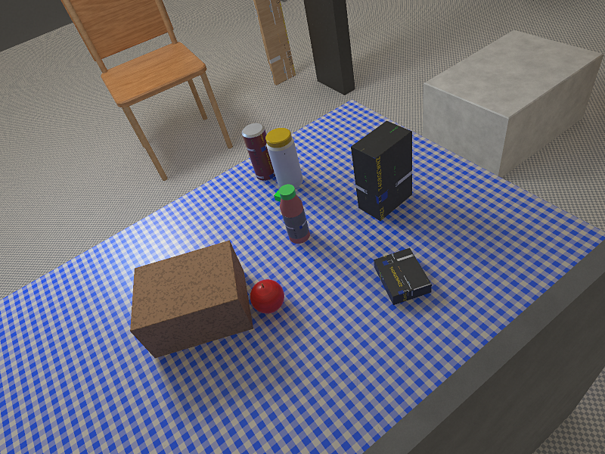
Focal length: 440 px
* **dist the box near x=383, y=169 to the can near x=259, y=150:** 12.2 in
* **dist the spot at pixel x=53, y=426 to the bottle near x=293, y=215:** 21.3 in
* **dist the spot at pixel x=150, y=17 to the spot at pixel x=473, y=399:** 90.7 in
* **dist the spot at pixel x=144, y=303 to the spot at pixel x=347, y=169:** 21.3 in
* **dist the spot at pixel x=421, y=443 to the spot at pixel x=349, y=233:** 23.0 in
